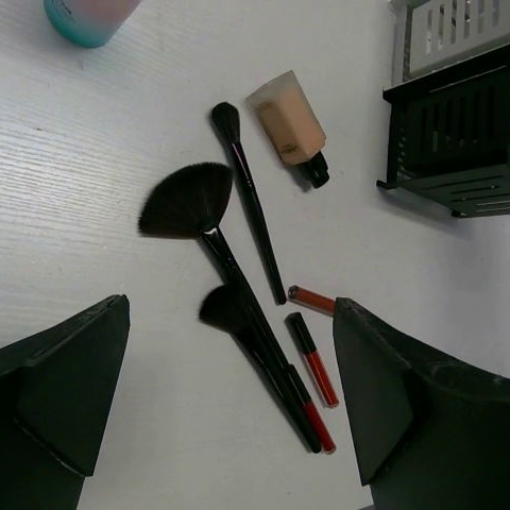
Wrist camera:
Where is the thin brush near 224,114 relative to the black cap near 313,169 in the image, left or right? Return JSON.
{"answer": "left"}
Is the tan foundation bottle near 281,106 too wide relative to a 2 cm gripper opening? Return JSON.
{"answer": true}
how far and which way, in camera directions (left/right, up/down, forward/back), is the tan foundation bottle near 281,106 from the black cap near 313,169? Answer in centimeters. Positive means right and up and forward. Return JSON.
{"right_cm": -3.2, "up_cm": 4.3, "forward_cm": -3.3}
